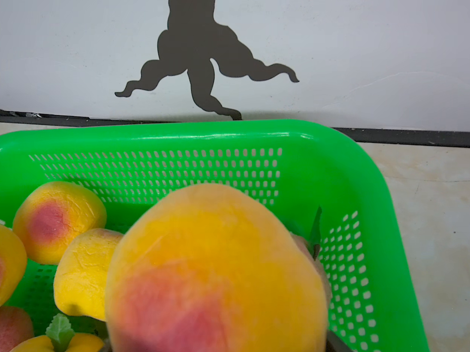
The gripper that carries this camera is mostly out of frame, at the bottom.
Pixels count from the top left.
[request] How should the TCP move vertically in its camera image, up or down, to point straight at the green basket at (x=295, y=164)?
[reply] Nudge it up.
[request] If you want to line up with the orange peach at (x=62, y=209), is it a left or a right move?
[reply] left
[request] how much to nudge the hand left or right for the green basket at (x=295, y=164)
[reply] Roughly 6.1 centimetres to the right.
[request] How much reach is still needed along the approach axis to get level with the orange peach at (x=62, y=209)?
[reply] 13.6 centimetres forward.
